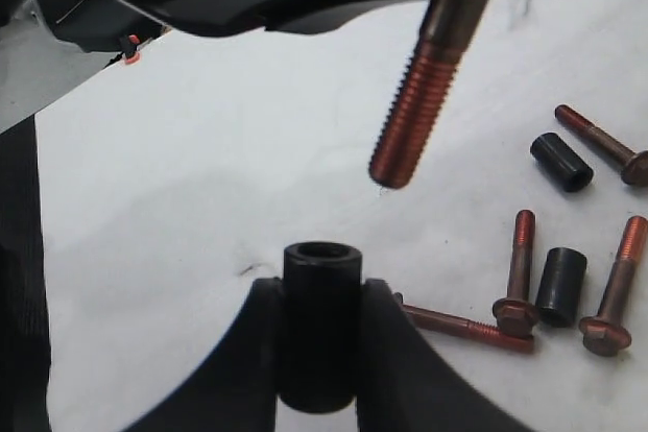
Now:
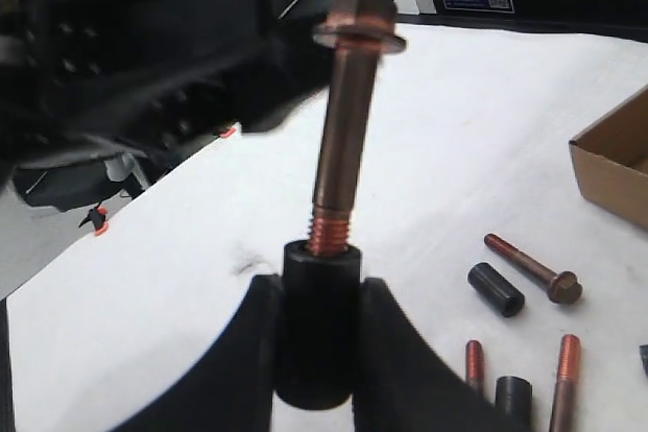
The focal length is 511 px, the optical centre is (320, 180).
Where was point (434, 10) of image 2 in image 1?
out of view
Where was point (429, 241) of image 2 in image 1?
[490, 106]
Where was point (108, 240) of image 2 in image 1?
[138, 70]
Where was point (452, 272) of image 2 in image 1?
[513, 141]
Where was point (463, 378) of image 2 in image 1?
[510, 245]
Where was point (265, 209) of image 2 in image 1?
[309, 56]
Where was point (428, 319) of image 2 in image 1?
[478, 185]
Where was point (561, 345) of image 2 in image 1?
[627, 226]
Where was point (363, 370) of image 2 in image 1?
on the gripper
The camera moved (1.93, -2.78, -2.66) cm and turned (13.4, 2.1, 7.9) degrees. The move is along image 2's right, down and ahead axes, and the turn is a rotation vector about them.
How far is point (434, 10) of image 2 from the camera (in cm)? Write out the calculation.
In image 1: out of view, so can't triangulate
Depth by eye ≈ 75.8 cm
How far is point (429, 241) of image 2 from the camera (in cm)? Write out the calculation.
In image 1: (490, 106)
Lens distortion: small
Corrected for the turn = (490, 106) rotated by (-13.4, -2.1, -7.9) degrees = (464, 205)
Parallax in y = 205 - 241 = -36 px
Pixels from centre = 205 - 180 = 25 px
Depth = (focal length * move down - pixels from centre * move ahead) / parallax = (511 * (-2.78) - 25 * (-2.66)) / (-36) = (-1420.58 - (-66.5)) / (-36) = -1354.08 / (-36) = 37.6 cm
